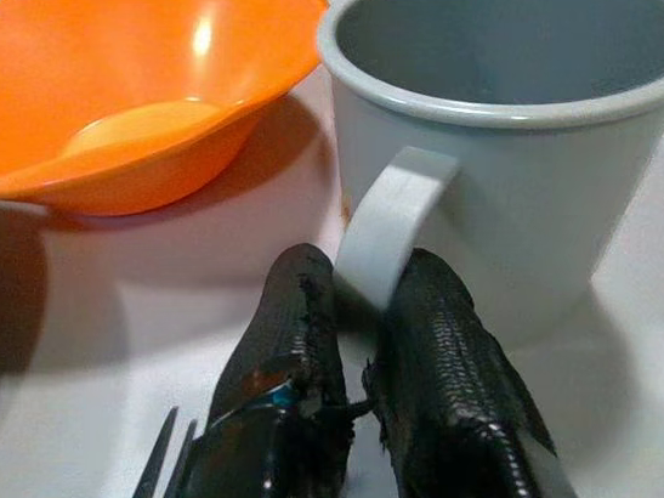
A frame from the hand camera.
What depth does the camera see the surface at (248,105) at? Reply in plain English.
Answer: The surface at (248,105) is at a depth of 13.2 cm.
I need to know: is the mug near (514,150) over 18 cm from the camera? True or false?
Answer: False
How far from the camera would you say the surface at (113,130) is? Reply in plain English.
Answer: The distance between the lens and the surface at (113,130) is 23.8 cm.
